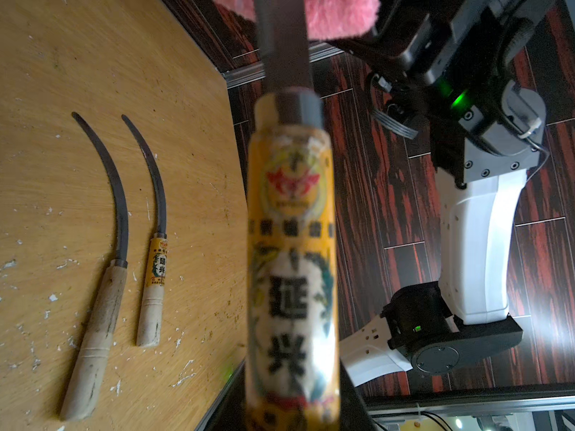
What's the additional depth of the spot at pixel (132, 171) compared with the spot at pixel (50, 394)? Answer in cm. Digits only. 12.7
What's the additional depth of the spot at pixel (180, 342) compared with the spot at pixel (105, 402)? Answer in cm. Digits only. 11.7
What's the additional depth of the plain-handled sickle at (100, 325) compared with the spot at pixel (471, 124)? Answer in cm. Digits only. 4.1
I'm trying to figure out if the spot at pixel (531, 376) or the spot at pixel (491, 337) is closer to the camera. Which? spot at pixel (491, 337)
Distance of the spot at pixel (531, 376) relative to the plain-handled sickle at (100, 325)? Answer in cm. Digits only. 95.7
